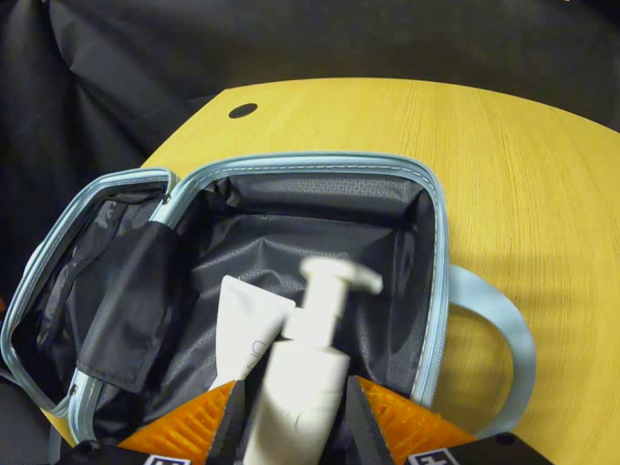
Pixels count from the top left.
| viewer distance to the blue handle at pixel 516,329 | 5.5 inches |
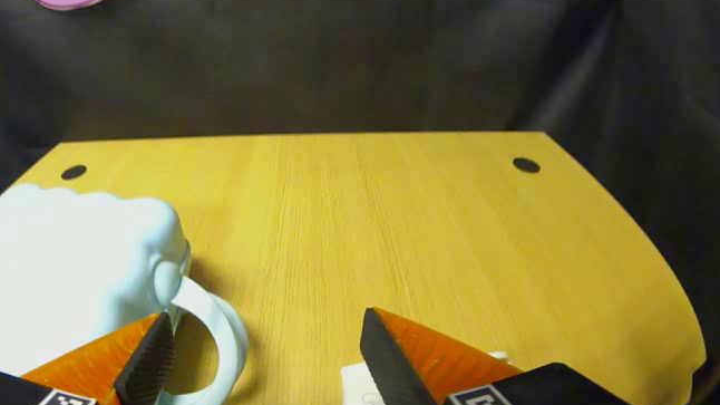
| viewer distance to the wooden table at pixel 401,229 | 17.6 inches |
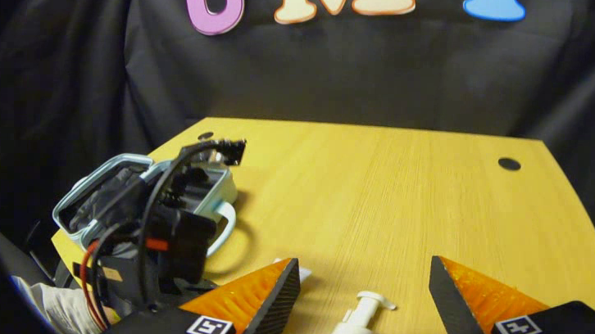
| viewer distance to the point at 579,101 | 14.7 inches |
